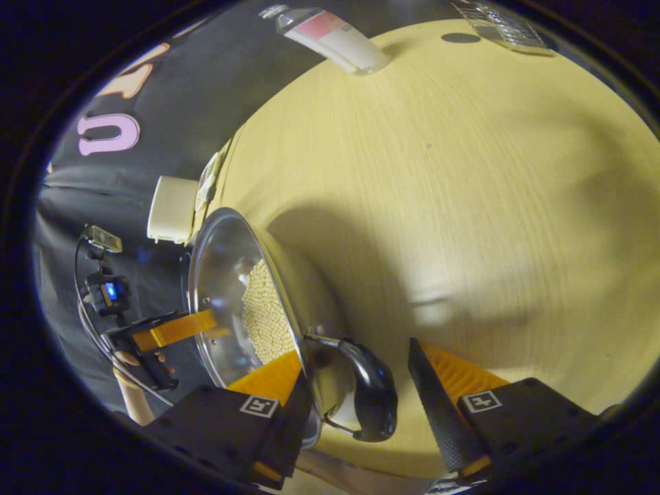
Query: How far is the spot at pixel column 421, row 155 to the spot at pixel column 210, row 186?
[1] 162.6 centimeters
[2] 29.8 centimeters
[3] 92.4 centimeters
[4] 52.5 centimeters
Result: 4
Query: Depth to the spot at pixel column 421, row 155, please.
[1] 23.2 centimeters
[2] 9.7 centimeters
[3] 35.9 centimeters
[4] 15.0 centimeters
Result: 4
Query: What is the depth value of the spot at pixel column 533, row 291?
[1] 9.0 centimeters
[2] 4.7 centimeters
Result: 1
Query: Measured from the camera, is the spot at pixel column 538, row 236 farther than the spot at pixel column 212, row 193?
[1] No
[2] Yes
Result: 1
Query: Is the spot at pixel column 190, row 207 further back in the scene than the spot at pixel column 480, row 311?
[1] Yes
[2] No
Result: 1
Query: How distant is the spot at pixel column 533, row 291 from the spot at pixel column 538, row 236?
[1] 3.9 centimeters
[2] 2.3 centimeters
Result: 1
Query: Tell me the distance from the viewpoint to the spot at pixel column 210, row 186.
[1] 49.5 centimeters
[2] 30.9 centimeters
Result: 1
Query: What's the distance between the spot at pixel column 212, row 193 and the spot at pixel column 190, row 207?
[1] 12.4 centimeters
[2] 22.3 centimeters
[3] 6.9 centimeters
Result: 2
